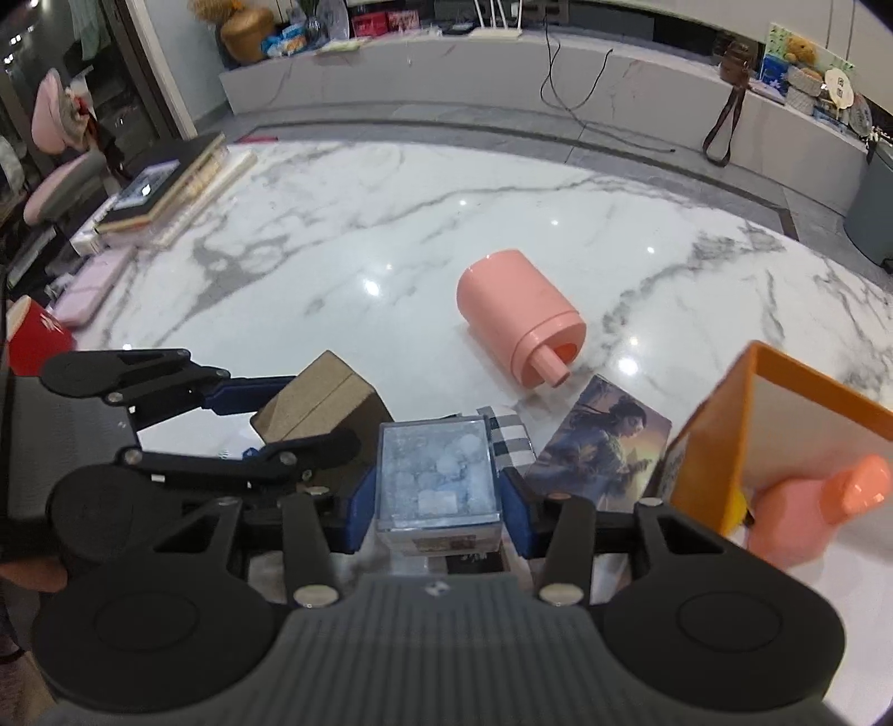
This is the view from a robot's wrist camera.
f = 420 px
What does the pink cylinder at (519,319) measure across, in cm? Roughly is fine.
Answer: roughly 6 cm
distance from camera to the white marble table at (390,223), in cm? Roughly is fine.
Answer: 38 cm or so.
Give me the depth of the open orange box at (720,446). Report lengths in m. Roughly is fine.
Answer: Roughly 0.13 m from the viewpoint.
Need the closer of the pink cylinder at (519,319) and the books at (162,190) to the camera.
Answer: The closer one is the pink cylinder.
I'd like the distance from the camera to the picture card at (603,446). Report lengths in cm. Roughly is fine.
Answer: The depth is 20 cm.
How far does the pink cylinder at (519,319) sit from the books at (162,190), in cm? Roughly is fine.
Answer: Around 51 cm.
